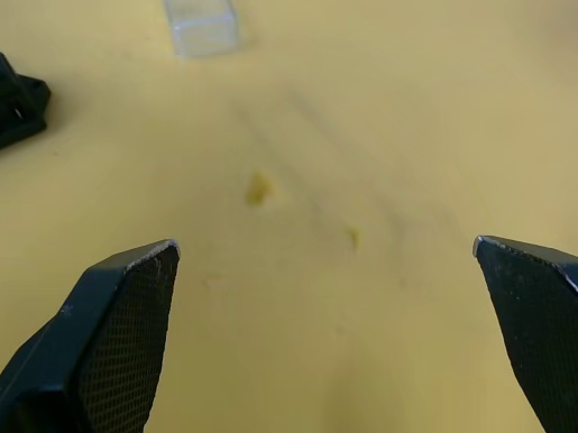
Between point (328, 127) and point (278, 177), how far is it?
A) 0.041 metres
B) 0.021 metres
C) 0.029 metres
A
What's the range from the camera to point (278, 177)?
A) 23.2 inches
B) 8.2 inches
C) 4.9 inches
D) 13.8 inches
B
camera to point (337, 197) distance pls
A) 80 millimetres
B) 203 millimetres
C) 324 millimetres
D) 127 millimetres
B
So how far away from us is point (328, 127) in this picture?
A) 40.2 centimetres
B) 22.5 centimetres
B
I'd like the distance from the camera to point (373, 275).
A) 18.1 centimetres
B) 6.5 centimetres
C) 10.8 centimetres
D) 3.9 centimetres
A
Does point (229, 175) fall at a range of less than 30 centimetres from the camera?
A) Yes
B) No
A
